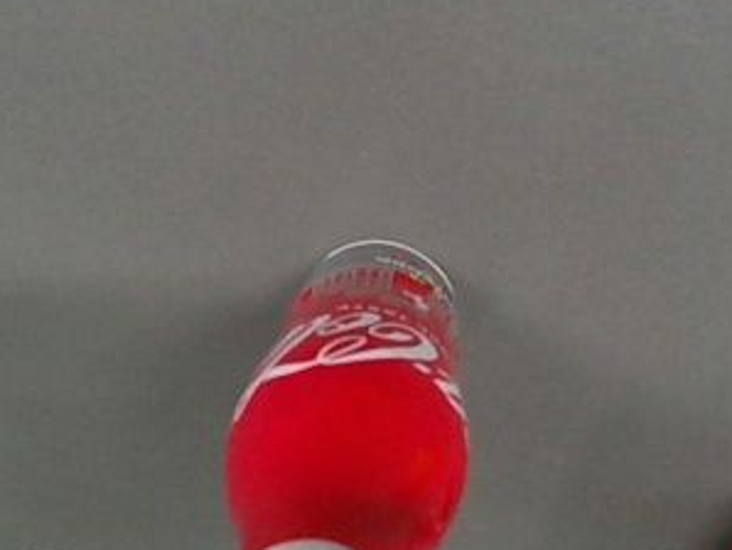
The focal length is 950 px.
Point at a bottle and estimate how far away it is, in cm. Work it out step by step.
Location: (342, 492)
Opposite edges: (226, 500), (448, 528)
Span in pixels = √((448 - 226)² + (528 - 500)²) = 224 px
Physical span ≈ 4.5 cm
Distance from the camera = focal length · physical span / span in pixels = 950 · 4.5 / 224 = 19.1 cm
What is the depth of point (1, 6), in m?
0.287
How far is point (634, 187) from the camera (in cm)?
29.9
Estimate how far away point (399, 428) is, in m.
0.190
